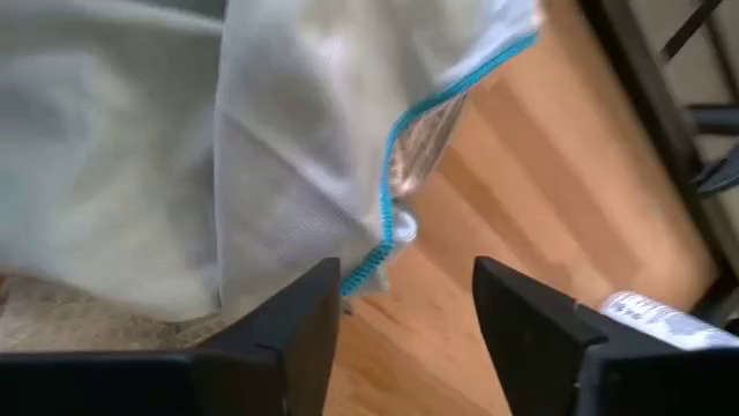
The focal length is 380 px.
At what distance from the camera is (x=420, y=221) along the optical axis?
23.6 centimetres

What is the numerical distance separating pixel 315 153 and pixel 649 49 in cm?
25.8

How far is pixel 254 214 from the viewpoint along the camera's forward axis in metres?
0.139

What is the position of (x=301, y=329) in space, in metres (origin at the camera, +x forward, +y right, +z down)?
(0.067, -0.014, 0.022)

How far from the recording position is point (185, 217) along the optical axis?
5.93 inches

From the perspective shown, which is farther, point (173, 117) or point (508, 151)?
point (508, 151)

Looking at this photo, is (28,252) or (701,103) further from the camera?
(701,103)

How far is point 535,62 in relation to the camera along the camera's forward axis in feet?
0.789

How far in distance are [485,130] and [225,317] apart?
18.3 cm

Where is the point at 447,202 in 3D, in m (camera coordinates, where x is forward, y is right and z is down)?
(0.240, 0.045, -0.004)

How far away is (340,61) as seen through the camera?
0.437 feet

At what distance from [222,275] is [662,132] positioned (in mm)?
325

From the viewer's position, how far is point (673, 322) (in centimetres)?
28.2

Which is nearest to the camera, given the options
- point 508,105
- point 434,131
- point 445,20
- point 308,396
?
point 308,396

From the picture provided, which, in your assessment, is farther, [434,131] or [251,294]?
[434,131]

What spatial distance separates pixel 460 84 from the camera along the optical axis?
18.4 cm

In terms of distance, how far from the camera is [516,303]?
0.256 feet

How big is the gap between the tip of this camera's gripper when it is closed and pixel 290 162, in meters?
0.060

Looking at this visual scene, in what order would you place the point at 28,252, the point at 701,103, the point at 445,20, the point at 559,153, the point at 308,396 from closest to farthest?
the point at 308,396, the point at 28,252, the point at 445,20, the point at 559,153, the point at 701,103

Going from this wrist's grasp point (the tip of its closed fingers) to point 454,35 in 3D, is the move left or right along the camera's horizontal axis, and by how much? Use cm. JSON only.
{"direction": "right", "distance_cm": 2.6}

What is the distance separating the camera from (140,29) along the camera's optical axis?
0.127m

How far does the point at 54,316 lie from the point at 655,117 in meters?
0.378

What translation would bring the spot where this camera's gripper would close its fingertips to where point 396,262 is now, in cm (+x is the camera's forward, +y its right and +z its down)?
(12.8, 0.2, 1.5)

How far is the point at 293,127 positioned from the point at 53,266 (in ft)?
0.313

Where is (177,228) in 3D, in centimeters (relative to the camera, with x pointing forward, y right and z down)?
(14.9, -8.0, 0.7)

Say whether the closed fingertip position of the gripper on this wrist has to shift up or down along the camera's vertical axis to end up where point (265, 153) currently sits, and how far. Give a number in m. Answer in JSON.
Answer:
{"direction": "up", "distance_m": 0.039}

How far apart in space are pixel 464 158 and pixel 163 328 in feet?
0.629
